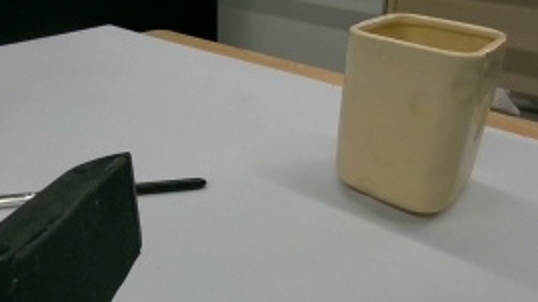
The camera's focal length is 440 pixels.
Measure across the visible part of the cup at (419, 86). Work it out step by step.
True span ≈ 13.1 cm
Edges: (398, 206), (432, 19)
Apparent span = √((432 - 398)² + (206 - 19)²) = 190 px
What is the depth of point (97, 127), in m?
0.370
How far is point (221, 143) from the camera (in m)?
0.355
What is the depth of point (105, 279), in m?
0.078
